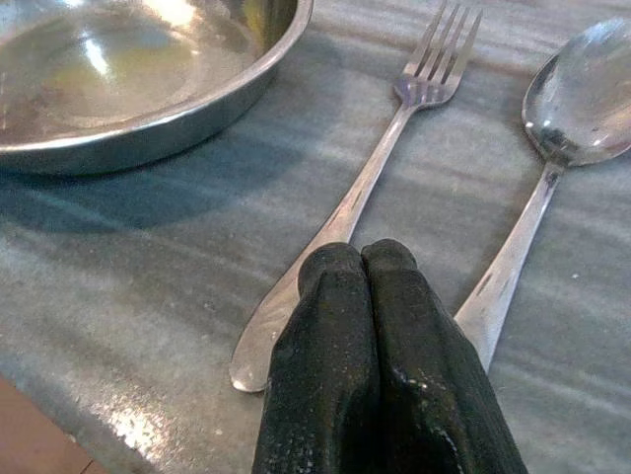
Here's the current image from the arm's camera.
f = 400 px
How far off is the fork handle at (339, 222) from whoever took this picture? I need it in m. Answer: about 0.116 metres
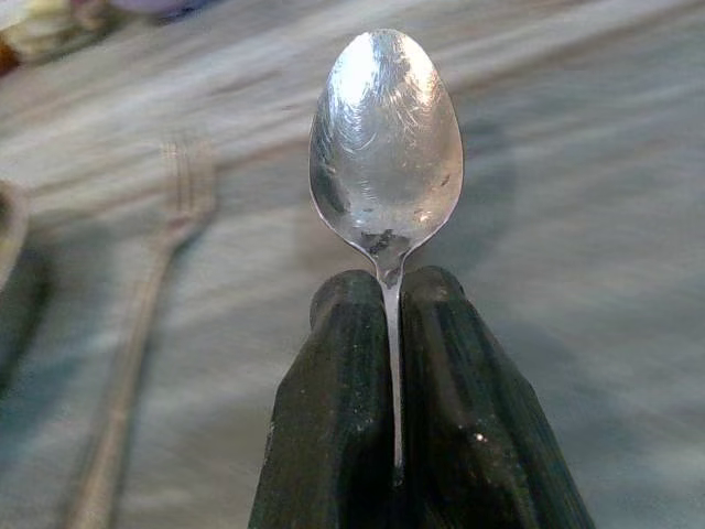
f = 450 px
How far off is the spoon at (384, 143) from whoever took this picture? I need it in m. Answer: about 0.123 metres
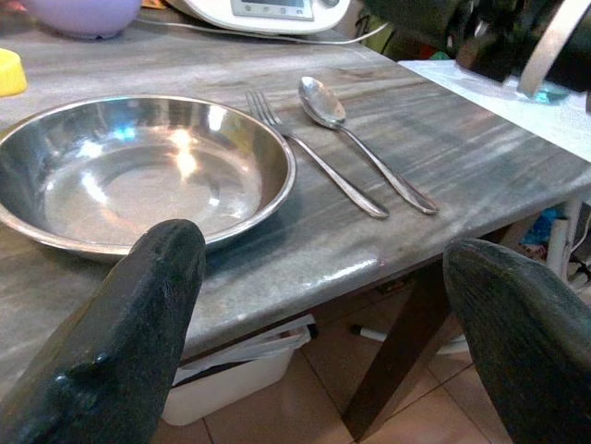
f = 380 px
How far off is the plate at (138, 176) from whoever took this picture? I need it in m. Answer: about 0.243 metres
